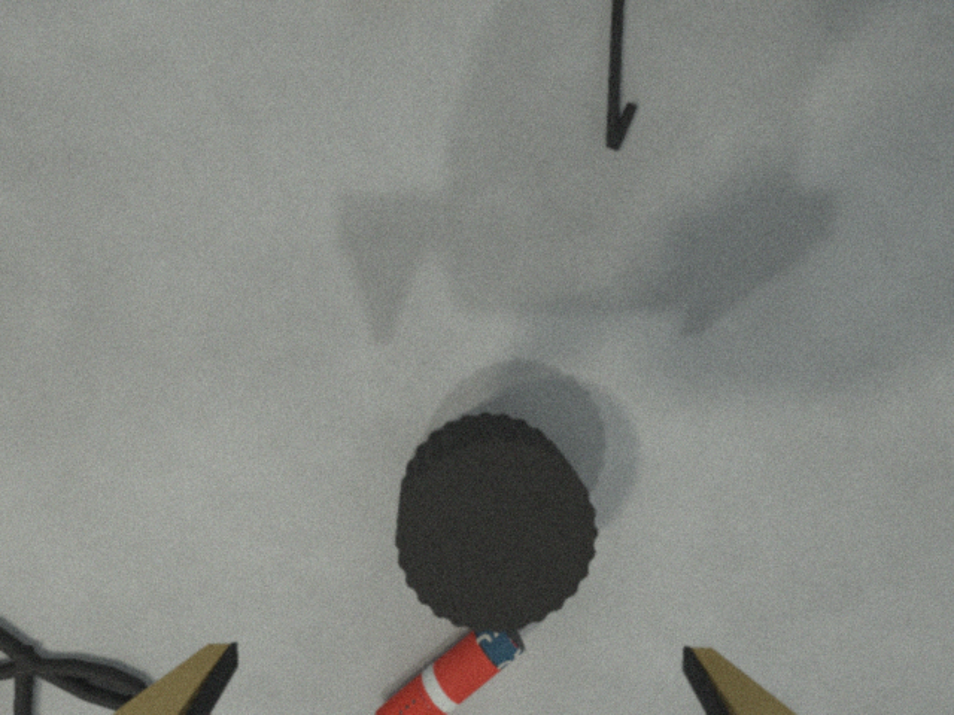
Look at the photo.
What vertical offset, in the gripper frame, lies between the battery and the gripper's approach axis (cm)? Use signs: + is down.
5.4
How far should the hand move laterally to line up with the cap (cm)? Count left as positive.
-0.8
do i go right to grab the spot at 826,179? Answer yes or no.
yes
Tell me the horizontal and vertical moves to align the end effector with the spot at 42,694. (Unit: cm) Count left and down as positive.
13.0, 6.3
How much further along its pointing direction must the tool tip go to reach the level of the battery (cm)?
7.7
